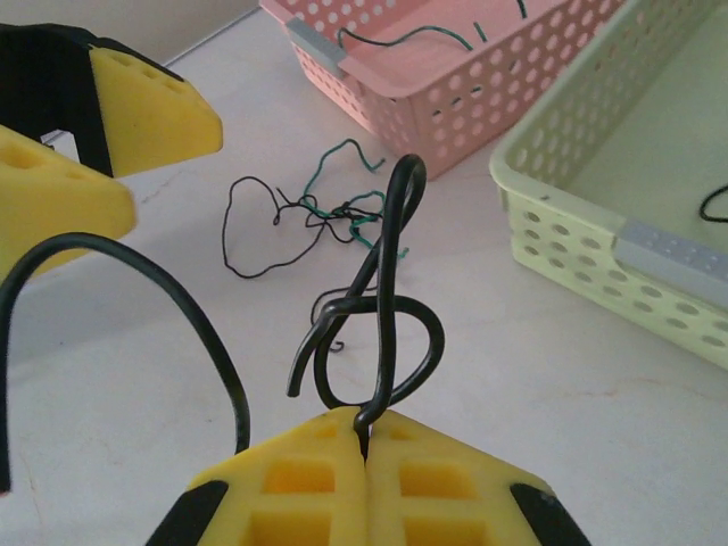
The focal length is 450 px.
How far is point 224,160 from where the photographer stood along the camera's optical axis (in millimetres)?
395

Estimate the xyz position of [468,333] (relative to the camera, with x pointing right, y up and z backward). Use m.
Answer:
(0.059, -0.034, -0.248)

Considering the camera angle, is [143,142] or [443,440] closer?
[443,440]

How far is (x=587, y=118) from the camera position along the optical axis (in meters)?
0.252

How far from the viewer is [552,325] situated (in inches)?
9.35

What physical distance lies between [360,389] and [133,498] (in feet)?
0.465

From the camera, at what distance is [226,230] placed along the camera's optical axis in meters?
0.346

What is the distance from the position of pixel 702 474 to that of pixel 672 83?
9.80 inches

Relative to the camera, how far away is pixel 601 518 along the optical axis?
0.188 metres

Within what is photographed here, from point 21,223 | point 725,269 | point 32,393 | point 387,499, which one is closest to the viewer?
point 387,499

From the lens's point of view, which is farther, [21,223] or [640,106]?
[640,106]

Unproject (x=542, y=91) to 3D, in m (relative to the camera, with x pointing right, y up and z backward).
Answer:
(0.125, 0.126, -0.307)

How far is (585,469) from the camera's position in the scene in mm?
199

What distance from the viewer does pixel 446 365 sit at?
242 millimetres

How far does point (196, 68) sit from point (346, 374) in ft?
1.367

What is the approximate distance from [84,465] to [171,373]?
7.1cm

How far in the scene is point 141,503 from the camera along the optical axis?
246 millimetres
